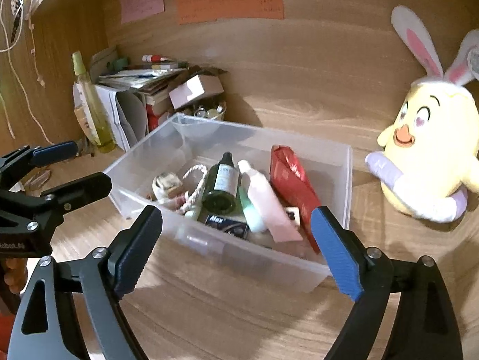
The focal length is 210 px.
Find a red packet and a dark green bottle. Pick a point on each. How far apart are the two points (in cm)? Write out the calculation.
Red packet: pixel (289, 180), depth ≈ 23.3 cm
Dark green bottle: pixel (222, 180), depth ≈ 24.4 cm
Gap in the image plane ≈ 7.6 cm
Depth gap = 24.4 - 23.3 = 1.1 cm
Distance = √(gap in the image plane² + depth gap²) = √(7.6² + 1.1²) = 7.7 cm
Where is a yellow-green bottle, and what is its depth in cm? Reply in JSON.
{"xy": [100, 135], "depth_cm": 37.6}
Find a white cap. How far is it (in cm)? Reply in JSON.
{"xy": [243, 164], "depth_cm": 30.0}
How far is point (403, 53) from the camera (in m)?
0.22
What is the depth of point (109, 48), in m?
0.42
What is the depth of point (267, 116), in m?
0.39
